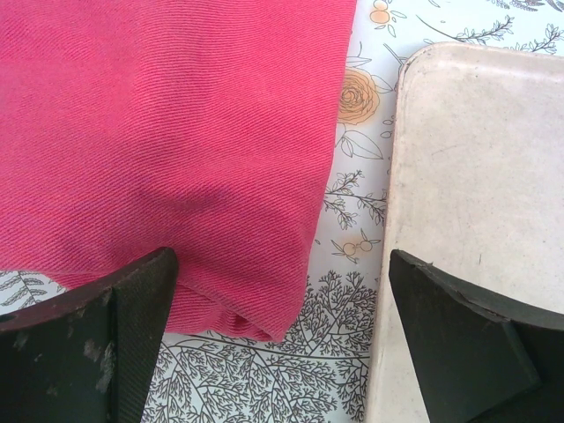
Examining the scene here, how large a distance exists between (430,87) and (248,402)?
20.0 centimetres

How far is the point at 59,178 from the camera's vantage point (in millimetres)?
136

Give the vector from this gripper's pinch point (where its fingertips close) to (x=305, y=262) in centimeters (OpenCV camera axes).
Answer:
(1.1, 0.4, 0.6)

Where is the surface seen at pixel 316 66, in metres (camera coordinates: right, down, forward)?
(0.020, -0.078, 0.183)

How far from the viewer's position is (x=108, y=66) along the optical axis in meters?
0.148

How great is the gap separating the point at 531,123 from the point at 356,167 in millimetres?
108

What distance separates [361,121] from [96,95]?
0.138m

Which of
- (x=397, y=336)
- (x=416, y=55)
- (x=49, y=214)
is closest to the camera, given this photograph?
(x=49, y=214)

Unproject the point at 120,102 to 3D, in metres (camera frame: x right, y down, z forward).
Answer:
(-0.066, -0.045, 0.142)

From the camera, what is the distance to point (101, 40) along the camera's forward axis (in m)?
0.152

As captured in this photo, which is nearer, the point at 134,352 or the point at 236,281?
the point at 134,352

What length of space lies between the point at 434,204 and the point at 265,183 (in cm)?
9.7

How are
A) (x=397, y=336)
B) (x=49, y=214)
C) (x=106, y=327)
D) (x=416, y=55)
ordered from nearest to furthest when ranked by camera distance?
(x=106, y=327), (x=49, y=214), (x=397, y=336), (x=416, y=55)

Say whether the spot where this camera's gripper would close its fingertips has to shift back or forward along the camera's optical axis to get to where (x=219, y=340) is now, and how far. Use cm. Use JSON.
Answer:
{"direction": "forward", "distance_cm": 1.8}

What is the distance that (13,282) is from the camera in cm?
17.5

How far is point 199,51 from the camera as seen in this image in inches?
6.36

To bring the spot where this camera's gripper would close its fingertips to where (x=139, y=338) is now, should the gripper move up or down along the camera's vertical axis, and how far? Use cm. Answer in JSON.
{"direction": "down", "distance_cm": 2.2}

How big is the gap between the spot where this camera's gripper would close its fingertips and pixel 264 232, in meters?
0.013

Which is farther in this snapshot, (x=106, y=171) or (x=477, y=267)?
(x=477, y=267)

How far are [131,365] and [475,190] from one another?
0.601 feet

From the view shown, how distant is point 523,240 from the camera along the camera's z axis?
0.180 metres

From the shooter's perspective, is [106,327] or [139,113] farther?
[139,113]

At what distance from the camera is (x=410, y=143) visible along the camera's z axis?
0.195 meters

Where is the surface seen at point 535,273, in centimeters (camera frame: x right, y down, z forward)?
(13.1, 3.1, 17.5)

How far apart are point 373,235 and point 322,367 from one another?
71mm

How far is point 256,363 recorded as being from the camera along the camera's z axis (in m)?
0.165

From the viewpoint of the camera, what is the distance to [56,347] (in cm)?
7.1
